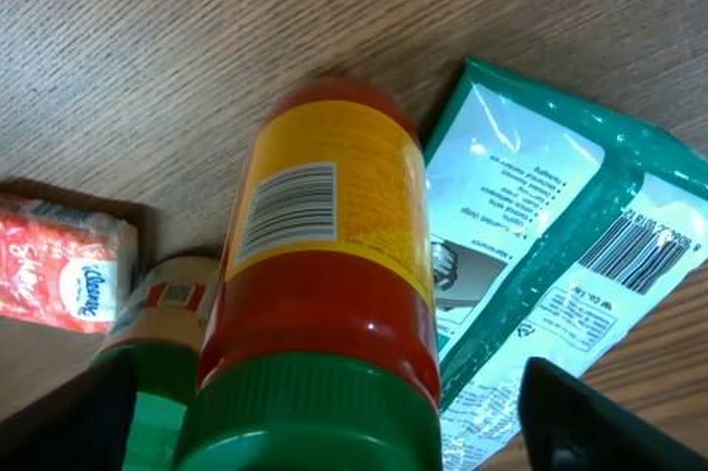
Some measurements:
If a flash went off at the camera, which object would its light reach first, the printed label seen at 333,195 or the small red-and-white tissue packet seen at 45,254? the printed label
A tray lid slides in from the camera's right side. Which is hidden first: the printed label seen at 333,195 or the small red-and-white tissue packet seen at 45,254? the printed label
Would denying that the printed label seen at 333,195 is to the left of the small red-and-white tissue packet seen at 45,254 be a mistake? no
